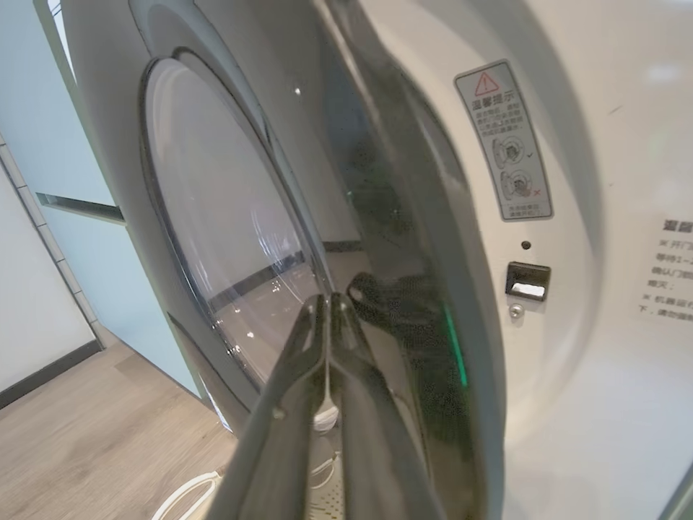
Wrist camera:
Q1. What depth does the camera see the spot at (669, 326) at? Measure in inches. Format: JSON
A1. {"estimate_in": 6.1}

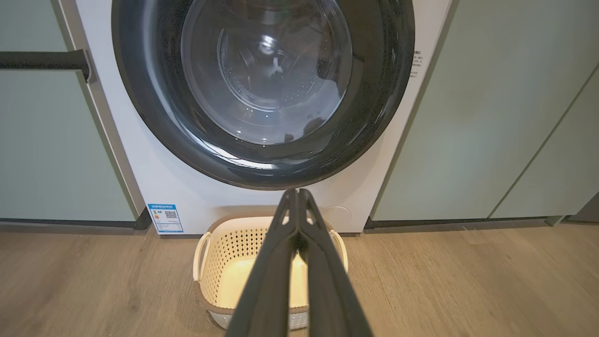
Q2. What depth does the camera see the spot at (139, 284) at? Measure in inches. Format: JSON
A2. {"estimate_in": 21.6}

